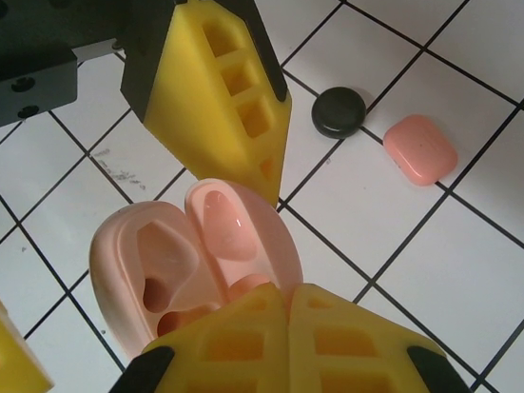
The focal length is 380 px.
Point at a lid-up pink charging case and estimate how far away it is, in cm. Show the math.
Pixel: (167, 266)
Opposite edges: (95, 294), (283, 225)
Size in pixels = √((283 - 95)² + (294 - 225)²) = 200 px
Real size ≈ 4.9 cm
Depth = focal length · real size / size in pixels = 380 · 4.9 / 200 = 9.3 cm
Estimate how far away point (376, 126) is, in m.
0.346
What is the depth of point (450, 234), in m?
0.305
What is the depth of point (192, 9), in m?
0.096
